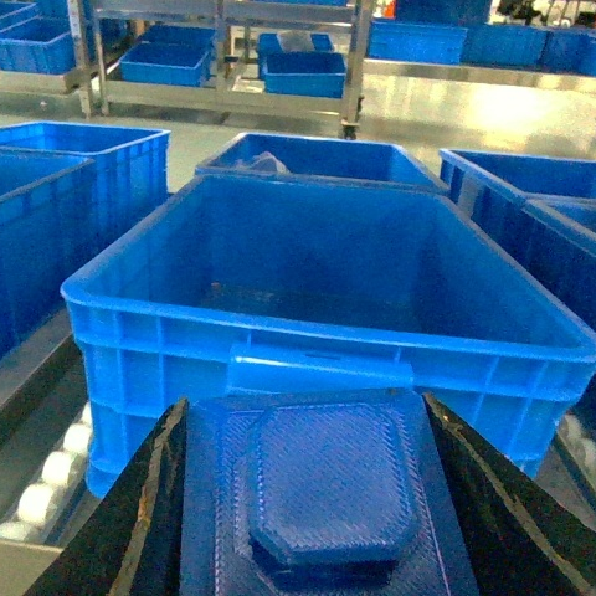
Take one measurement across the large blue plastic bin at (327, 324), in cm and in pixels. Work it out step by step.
Physical span ≈ 30.5 cm
Edge pixels: (74, 329), (580, 321)
Apparent span = √((580 − 74)² + (329 − 321)²) = 506 px
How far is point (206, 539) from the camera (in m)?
0.093
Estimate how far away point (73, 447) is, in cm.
41.6
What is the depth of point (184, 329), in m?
0.280
